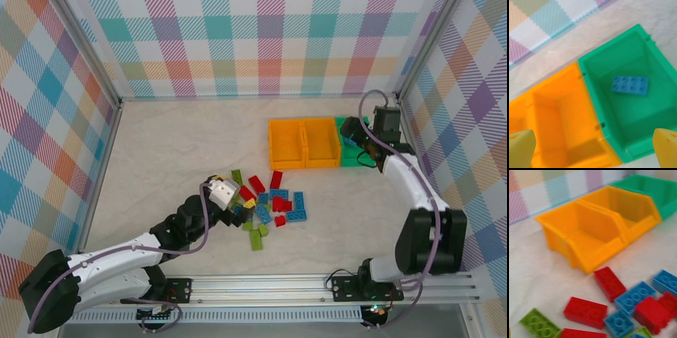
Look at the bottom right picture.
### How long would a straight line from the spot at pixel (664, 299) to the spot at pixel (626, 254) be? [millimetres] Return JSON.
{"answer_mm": 145}

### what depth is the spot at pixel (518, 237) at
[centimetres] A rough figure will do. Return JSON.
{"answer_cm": 48}

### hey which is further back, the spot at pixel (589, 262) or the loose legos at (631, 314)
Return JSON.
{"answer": "spot at pixel (589, 262)"}

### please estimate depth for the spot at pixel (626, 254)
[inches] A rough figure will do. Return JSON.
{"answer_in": 15}

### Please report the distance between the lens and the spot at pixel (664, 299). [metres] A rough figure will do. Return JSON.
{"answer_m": 0.26}

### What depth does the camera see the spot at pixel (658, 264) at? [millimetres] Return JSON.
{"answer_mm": 349}

